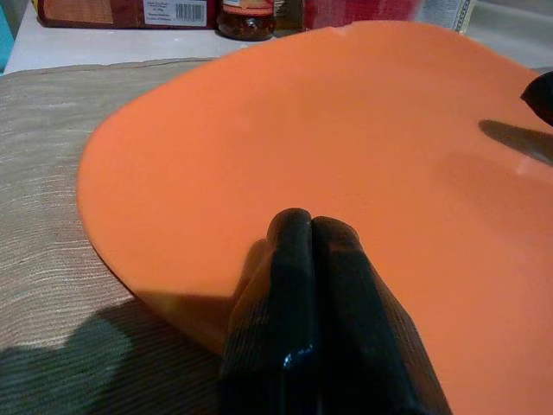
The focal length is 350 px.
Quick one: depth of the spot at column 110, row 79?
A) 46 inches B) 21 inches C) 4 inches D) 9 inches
D) 9 inches
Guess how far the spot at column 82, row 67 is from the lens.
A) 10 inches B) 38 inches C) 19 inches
A) 10 inches
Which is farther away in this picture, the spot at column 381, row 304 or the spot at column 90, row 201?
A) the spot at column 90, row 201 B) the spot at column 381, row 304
A) the spot at column 90, row 201
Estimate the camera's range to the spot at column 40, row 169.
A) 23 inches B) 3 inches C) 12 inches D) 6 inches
D) 6 inches
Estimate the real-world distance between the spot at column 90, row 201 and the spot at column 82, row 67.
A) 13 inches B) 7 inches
B) 7 inches
